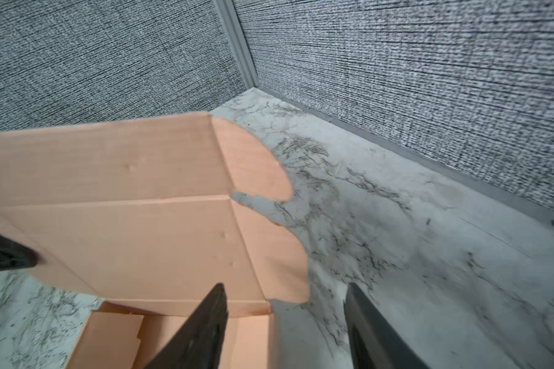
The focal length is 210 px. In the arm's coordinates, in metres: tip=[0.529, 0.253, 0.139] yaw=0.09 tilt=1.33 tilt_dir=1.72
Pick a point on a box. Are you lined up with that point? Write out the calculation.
Box: pixel (115, 200)
Where the gripper would land, going straight down: (321, 355)
Offset right in the image ≈ -0.077 m
Offset up in the image ≈ 0.035 m
Image right, in the arm's axes = (cos(yaw), sin(yaw)) = (cos(0.09), sin(0.09)) = (0.996, 0.090)
Image up, in the arm's axes = (-sin(yaw), cos(yaw)) = (-0.090, 0.996)
Move = offset right × image right + offset up × image up = -0.077 × (0.996, 0.090) + 0.035 × (-0.090, 0.996) = (-0.080, 0.028) m
Goal = tip + move = (0.529, 0.253) + (-0.080, 0.028) = (0.449, 0.281) m
Length of the move = √((-0.080)² + 0.028²) = 0.085 m
Lined up (within 0.02 m)? 0.085 ≥ 0.02, so no
